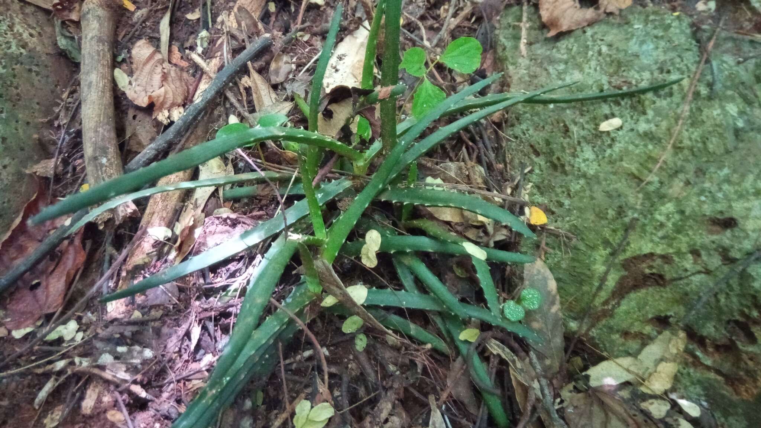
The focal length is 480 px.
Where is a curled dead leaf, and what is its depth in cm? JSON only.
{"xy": [156, 80], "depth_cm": 57.3}
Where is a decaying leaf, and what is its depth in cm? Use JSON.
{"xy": [545, 316], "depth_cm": 46.8}
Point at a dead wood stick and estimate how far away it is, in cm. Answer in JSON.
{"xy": [198, 106], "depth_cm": 54.9}
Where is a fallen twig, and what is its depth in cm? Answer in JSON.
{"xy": [684, 105], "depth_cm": 47.2}
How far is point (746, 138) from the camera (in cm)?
44.8
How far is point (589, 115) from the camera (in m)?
0.505
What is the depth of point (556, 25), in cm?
53.8
